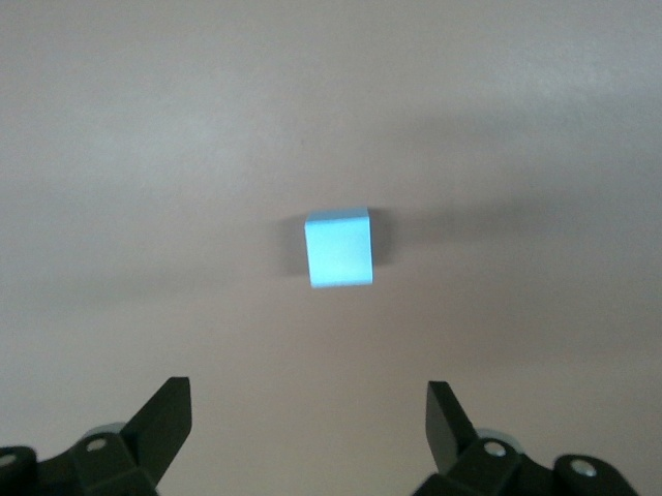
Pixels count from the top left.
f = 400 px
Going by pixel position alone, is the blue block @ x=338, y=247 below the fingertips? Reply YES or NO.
NO.
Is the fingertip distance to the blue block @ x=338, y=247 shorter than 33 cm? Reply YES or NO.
YES.
